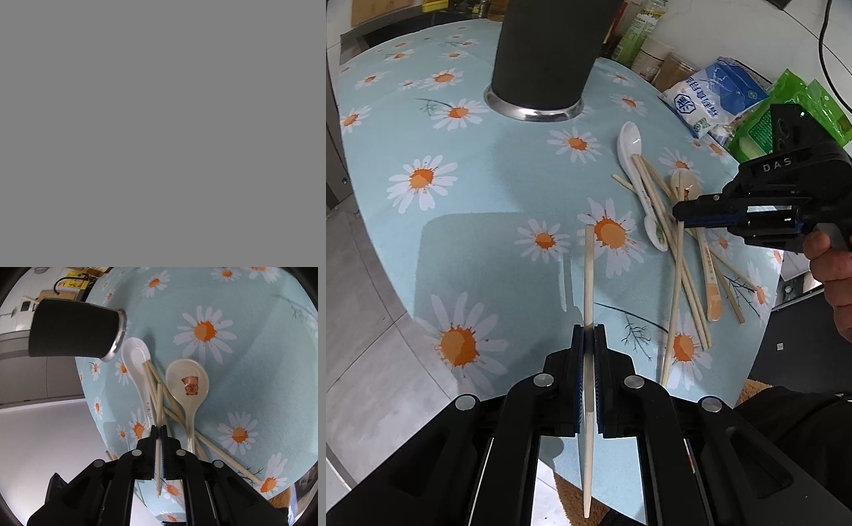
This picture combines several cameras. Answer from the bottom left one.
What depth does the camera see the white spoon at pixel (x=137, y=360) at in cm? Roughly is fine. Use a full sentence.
The camera sees the white spoon at pixel (x=137, y=360) at a depth of 15 cm.
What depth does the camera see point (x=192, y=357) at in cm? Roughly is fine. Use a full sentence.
The camera sees point (x=192, y=357) at a depth of 11 cm.
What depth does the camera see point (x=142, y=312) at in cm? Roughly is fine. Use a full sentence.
The camera sees point (x=142, y=312) at a depth of 15 cm.
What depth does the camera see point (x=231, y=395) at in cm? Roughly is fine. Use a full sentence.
The camera sees point (x=231, y=395) at a depth of 9 cm.
